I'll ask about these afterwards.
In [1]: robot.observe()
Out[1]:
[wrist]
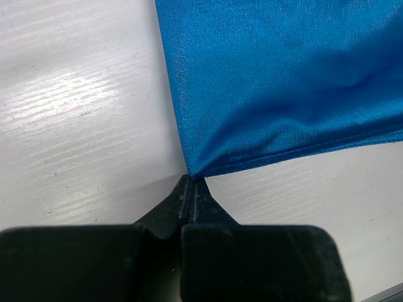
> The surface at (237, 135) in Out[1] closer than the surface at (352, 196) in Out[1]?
yes
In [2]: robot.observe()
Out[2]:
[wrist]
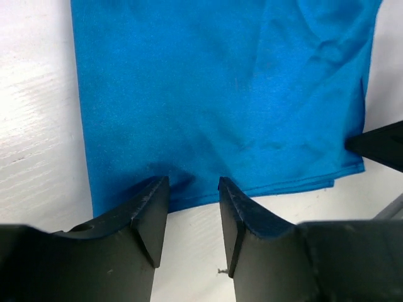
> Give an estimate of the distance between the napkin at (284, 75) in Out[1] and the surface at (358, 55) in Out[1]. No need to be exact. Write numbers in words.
fifty millimetres
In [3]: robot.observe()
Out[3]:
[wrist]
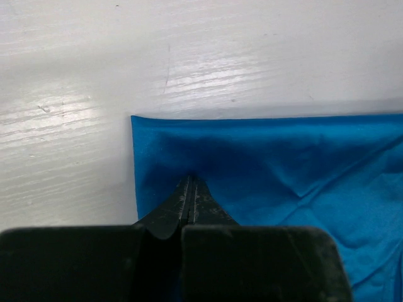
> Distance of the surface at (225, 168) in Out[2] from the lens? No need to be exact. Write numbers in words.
one hundred eighty-two millimetres
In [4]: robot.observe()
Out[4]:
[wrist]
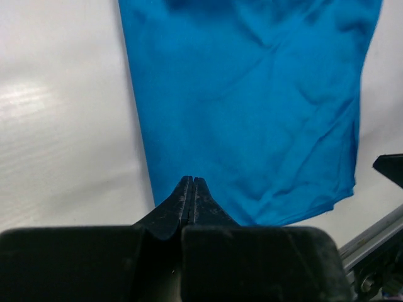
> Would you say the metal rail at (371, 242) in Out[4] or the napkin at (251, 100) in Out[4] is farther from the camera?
the metal rail
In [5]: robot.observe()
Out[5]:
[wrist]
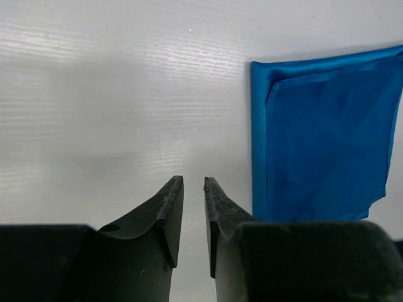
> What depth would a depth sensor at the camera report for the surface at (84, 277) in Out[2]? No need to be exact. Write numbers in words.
sixty-two millimetres
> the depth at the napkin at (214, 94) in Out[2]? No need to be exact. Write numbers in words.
one hundred sixty-seven millimetres
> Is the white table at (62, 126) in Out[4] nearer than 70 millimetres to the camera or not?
no
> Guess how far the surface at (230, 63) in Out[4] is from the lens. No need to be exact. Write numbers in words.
two hundred three millimetres
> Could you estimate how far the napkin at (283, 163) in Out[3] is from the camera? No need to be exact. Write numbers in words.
one hundred eighty-seven millimetres
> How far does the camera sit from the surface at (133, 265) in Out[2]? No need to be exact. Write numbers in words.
ninety-nine millimetres
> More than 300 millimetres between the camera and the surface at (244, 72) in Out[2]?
no
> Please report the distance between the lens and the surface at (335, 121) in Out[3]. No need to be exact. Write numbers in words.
one hundred eighty-six millimetres
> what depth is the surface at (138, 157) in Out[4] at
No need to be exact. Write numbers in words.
one hundred ninety millimetres
